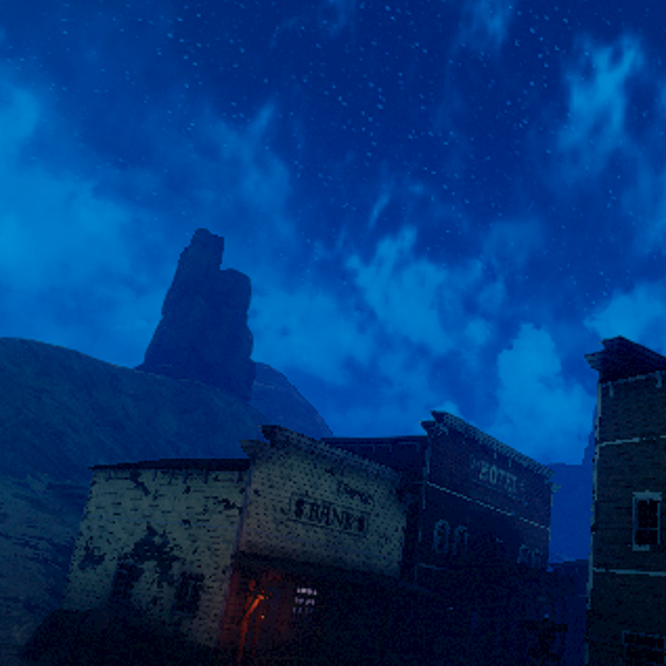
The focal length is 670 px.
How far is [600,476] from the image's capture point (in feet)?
66.7

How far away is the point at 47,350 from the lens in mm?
79380

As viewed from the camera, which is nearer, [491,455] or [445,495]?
[445,495]

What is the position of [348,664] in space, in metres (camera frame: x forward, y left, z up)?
(23.68, -0.60, -12.27)

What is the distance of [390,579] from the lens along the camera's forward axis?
93.2ft

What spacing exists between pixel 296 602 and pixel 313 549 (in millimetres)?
2065

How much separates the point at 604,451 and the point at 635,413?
1.60 m

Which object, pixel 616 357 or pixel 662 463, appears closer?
pixel 662 463

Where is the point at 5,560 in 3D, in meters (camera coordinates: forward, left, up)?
(37.94, 17.80, -12.66)

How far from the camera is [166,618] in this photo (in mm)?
24228

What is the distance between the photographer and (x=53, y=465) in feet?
200

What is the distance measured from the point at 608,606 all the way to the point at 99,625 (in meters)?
16.8

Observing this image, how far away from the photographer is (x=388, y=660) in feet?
84.7

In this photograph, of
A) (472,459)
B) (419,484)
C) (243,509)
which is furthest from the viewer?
(472,459)

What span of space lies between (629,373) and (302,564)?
13622mm

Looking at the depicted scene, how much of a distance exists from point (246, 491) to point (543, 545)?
26.7 meters

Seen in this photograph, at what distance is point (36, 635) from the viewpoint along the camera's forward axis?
74.6 ft

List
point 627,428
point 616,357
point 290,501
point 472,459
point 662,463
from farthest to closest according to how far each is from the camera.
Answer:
point 472,459
point 290,501
point 616,357
point 627,428
point 662,463

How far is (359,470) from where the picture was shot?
28.7 metres

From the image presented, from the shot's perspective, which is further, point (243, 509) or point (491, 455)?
point (491, 455)

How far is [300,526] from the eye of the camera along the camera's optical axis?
84.5 feet

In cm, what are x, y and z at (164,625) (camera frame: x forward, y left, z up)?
(2417, 603, -1066)

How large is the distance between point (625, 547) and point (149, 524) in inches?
705
